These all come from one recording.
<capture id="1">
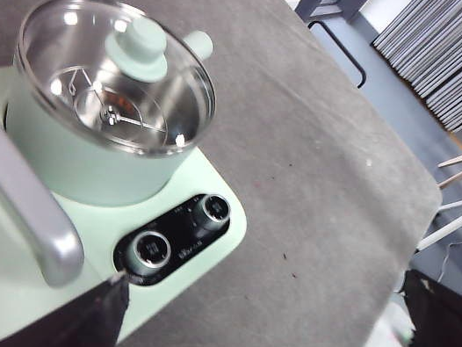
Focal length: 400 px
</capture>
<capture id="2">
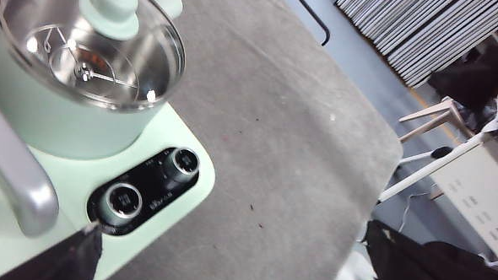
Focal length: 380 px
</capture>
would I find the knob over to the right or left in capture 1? Left
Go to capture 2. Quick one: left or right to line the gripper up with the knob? Left
